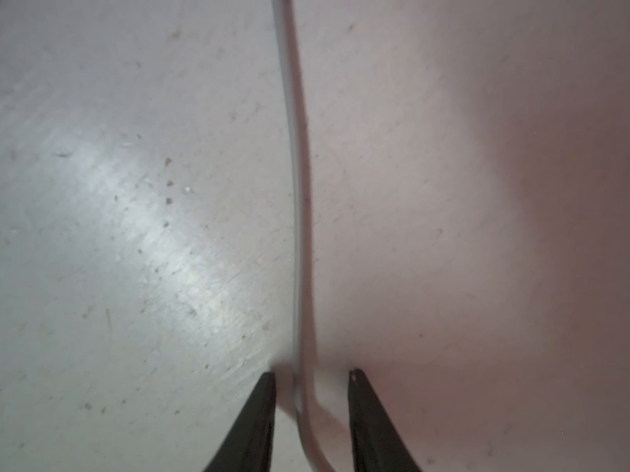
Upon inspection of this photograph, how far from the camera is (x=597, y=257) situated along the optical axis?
0.087 m

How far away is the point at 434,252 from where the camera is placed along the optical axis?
87 mm

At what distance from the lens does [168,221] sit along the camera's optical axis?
87mm

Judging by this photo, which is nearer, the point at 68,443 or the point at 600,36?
the point at 600,36

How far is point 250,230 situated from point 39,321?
0.280 feet

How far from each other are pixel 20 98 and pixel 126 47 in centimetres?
3.8

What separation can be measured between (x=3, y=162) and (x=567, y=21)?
173mm

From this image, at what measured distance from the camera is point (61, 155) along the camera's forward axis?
0.272 feet

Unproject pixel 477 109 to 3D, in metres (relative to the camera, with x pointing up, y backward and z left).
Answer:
(0.035, -0.078, -0.048)

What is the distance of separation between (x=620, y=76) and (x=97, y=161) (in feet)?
0.516

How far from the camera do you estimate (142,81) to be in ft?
0.256

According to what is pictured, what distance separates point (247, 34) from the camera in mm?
75

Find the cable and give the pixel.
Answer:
[296,205]

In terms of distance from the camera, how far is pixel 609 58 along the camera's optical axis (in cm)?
7.5

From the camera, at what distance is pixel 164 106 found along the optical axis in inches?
3.13

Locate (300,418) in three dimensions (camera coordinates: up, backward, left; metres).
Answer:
(-0.065, -0.101, 0.006)

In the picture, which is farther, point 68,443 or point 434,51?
point 68,443
